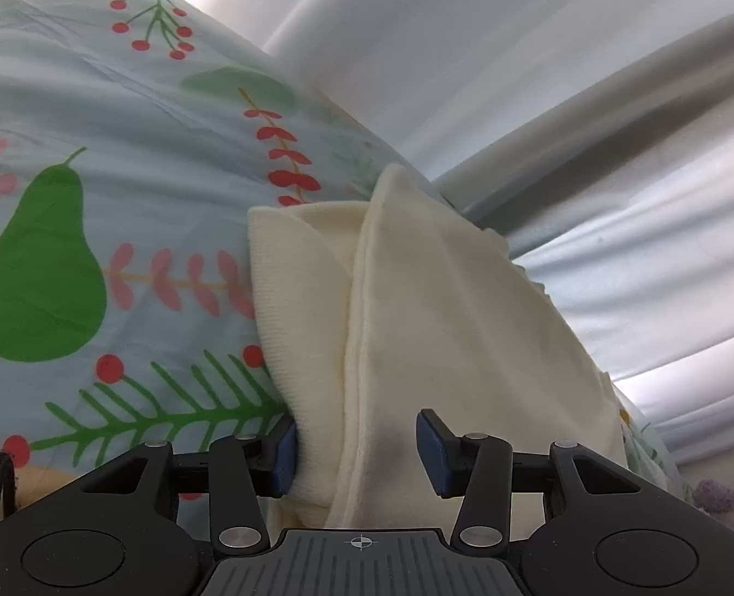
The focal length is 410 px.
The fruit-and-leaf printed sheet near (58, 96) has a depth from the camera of 137 mm.
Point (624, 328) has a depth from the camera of 488 mm.
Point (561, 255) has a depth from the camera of 413 mm.
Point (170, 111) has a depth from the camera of 180 mm.
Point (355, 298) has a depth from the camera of 177 mm.
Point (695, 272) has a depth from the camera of 381 mm.
